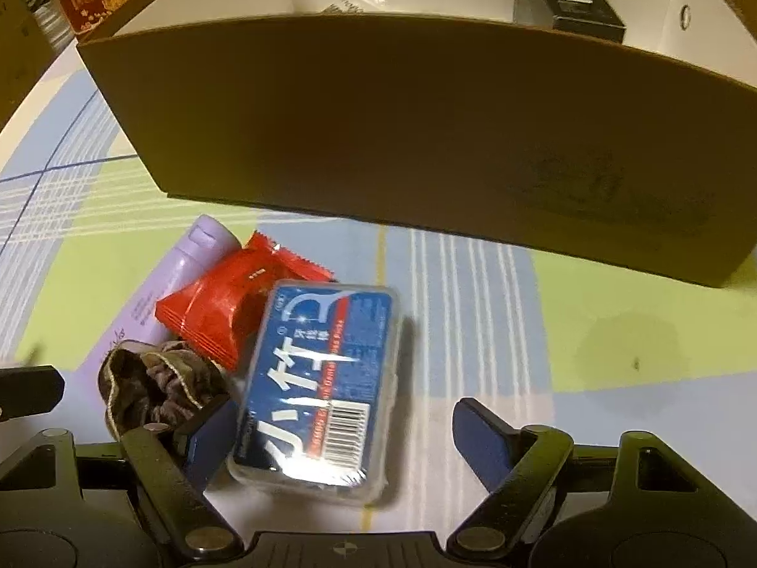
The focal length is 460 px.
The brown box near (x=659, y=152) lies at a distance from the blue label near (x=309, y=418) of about 16.4 centimetres.
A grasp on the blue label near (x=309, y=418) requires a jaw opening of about 4.8 centimetres.
